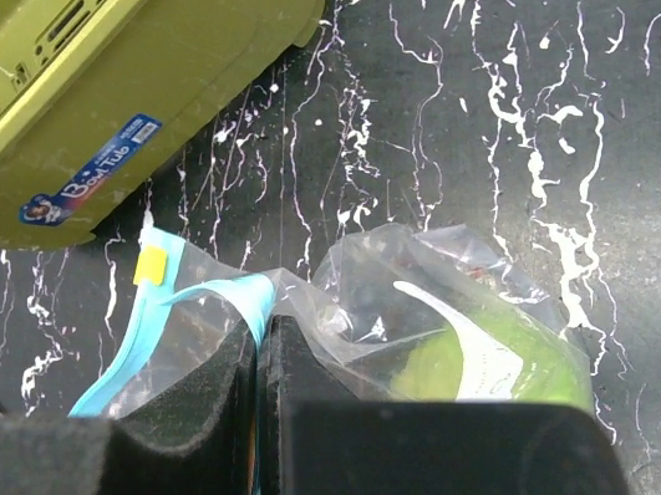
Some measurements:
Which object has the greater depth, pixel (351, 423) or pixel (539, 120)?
Pixel (539, 120).
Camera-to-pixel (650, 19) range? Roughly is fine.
329 mm.
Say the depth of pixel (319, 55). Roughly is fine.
403 mm.
